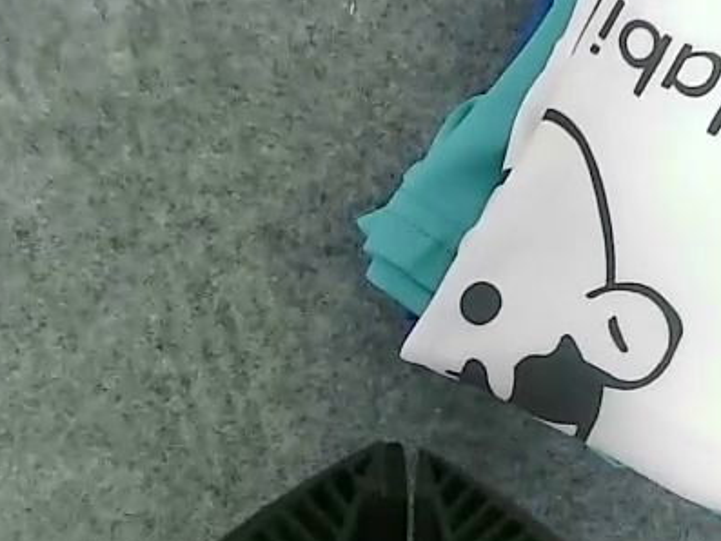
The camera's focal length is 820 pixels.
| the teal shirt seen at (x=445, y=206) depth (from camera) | 8.6 inches. |
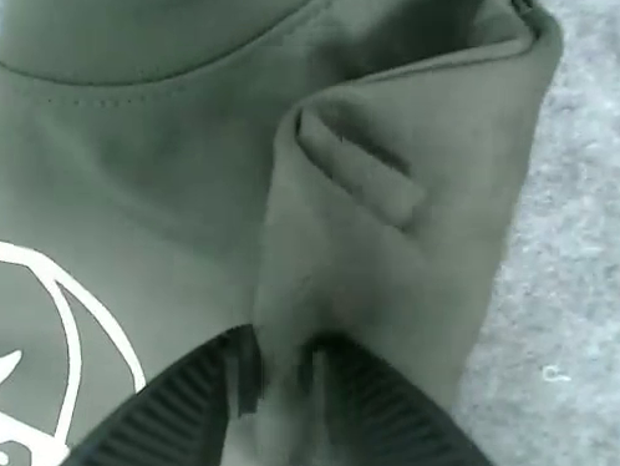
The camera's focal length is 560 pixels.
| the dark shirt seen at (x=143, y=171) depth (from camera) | 5.4 inches. |
